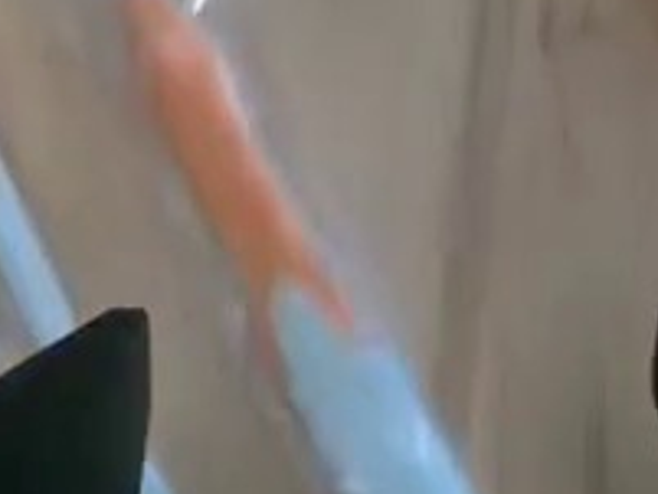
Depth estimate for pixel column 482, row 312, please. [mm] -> Maybe 142 mm.
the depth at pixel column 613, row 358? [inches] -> Depth: 5.6 in.
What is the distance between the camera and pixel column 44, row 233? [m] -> I'd estimate 0.142 m.
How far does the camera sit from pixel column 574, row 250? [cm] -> Close to 14.5 cm.
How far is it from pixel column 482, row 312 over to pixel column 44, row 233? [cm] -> 5.9 cm or so.
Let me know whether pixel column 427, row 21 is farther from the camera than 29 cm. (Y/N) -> N
